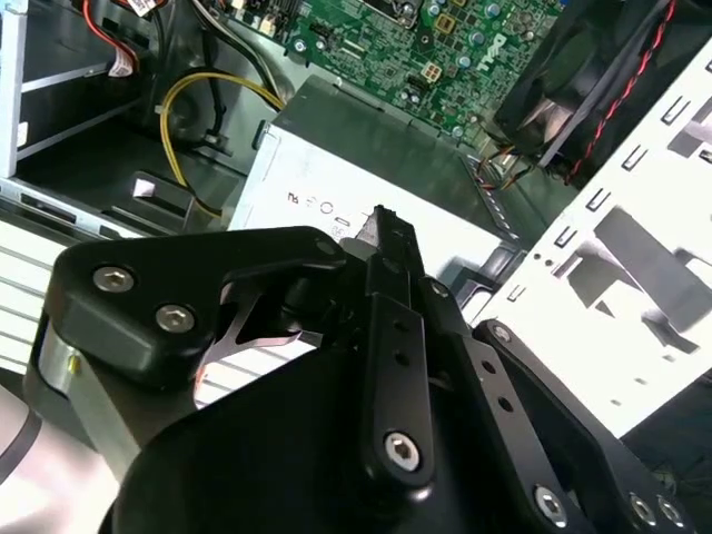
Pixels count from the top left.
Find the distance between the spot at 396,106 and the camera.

It's 334 millimetres away.

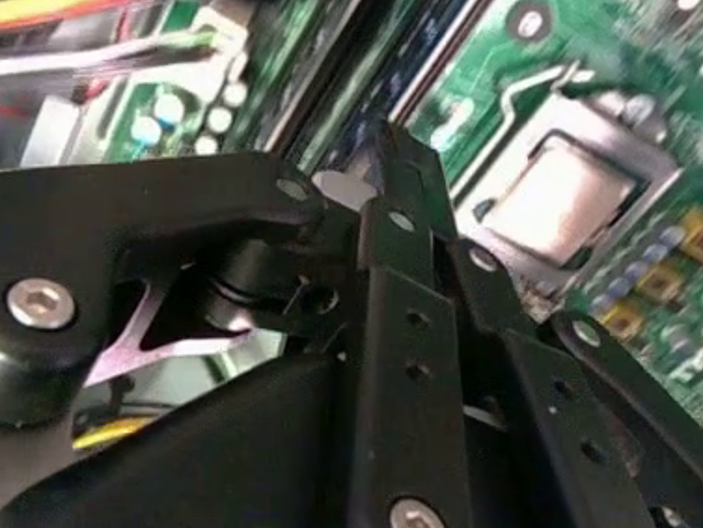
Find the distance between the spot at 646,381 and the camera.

It's 120 millimetres away.

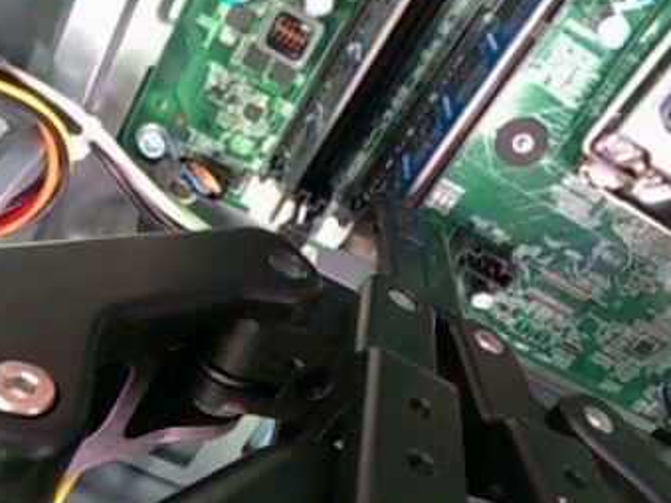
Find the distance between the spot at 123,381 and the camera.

It's 100 millimetres away.

